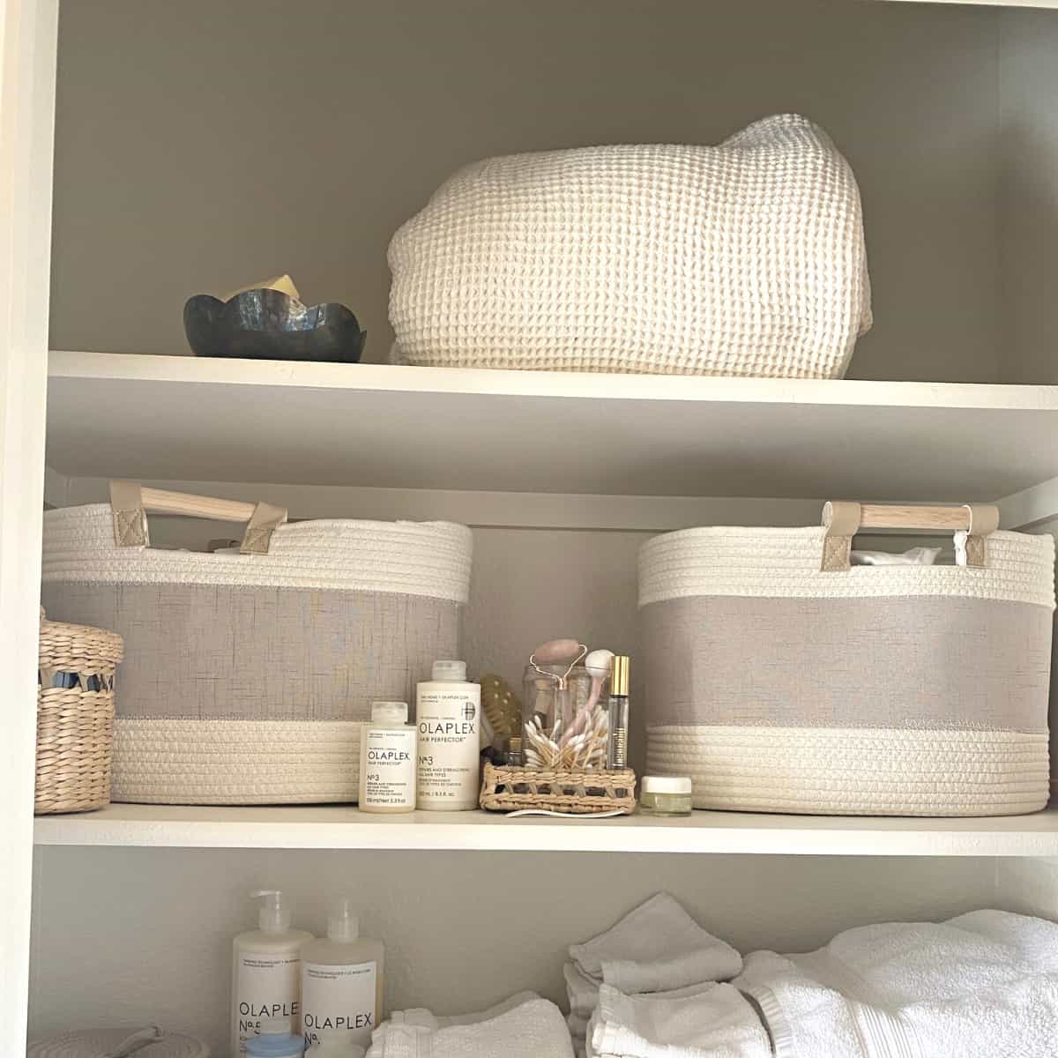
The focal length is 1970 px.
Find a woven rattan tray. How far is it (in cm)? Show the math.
Location: (557, 790)
Edge pixels: (481, 788), (635, 793)
Apparent span = sqrt((635 - 481)^2 + (793 - 788)^2) = 154 px
Physical span ≈ 16.7 cm
Depth = focal length * physical span / apparent span = 1970 * 16.7 / 154 = 213.6 cm
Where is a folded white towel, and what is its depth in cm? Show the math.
Location: (655, 950)
Edge pixels: (570, 952), (737, 952)
Apparent span = 737 - 570 = 167 px
Physical span ≈ 21.1 cm
Depth = focal length * physical span / apparent span = 1970 * 21.1 / 167 = 248.9 cm
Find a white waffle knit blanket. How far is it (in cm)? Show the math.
Location: (639, 263)
Edge pixels: (393, 275), (863, 245)
Apparent span = sqrt((863 - 393)^2 + (275 - 245)^2) = 471 px
Physical span ≈ 50.9 cm
Depth = focal length * physical span / apparent span = 1970 * 50.9 / 471 = 212.9 cm
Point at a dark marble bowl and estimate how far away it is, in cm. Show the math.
Location: (271, 329)
Edge pixels: (184, 321), (366, 335)
Apparent span = sqrt((366 - 184)^2 + (335 - 321)^2) = 183 px
Physical span ≈ 19.6 cm
Depth = focal length * physical span / apparent span = 1970 * 19.6 / 183 = 211.0 cm
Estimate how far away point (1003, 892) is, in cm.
254.3
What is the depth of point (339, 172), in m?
2.594
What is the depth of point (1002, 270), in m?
2.629
